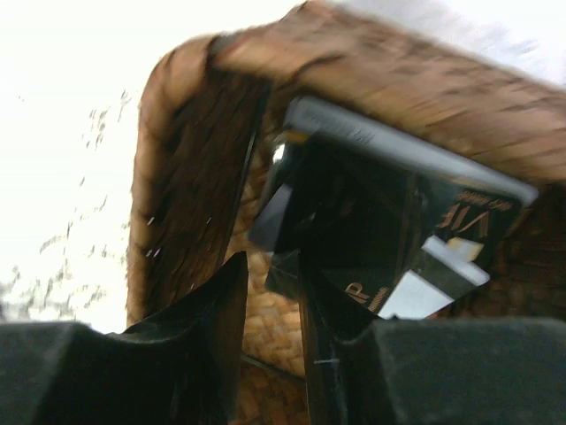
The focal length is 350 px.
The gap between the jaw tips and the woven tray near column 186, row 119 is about 8.9 centimetres.
